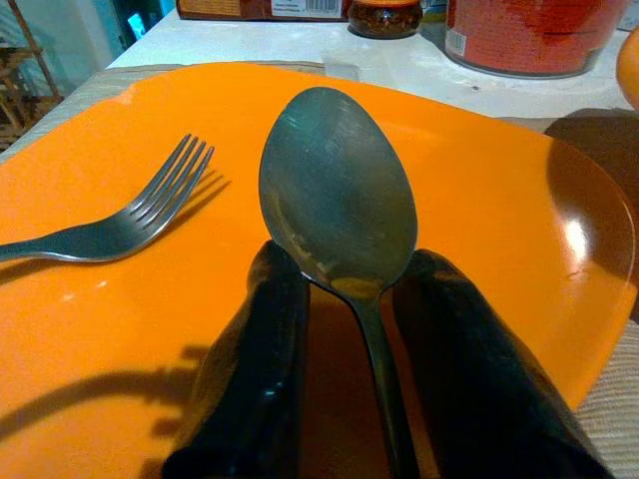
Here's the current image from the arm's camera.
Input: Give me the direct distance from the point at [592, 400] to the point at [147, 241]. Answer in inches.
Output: Roughly 5.6 in in a straight line.
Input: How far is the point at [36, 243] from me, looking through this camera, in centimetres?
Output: Depth: 13.1 cm.
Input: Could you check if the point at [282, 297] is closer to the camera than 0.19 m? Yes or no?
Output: Yes.
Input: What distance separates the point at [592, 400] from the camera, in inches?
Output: I'd estimate 4.0 in.
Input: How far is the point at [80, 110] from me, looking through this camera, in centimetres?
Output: The camera is 24.1 cm from the point at [80, 110].
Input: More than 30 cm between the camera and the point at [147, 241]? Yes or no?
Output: No.
